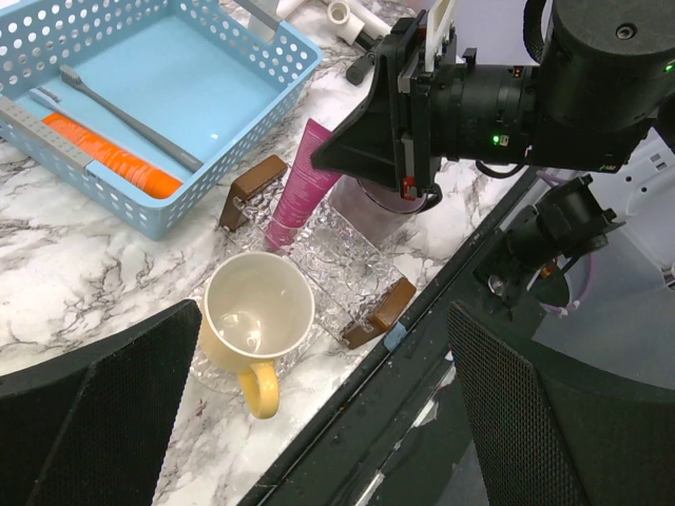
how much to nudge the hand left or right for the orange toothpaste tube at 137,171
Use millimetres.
183 mm left
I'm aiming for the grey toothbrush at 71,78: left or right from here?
Left
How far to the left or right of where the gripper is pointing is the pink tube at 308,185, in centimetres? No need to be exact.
2 cm left
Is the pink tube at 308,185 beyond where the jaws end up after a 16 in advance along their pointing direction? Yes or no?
No
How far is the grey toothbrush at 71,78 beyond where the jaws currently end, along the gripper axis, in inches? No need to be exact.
13 in
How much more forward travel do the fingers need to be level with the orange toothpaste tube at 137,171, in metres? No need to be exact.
0.23 m
